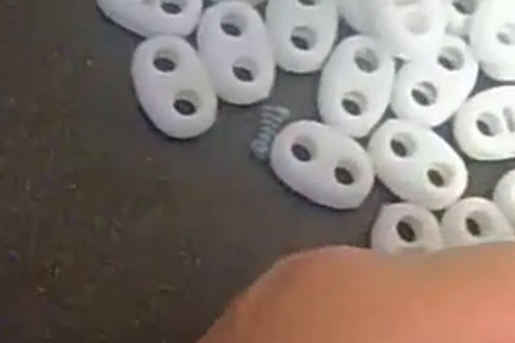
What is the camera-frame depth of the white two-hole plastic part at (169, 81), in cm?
20.9
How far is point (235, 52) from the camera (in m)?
0.210
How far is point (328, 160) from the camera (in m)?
0.209
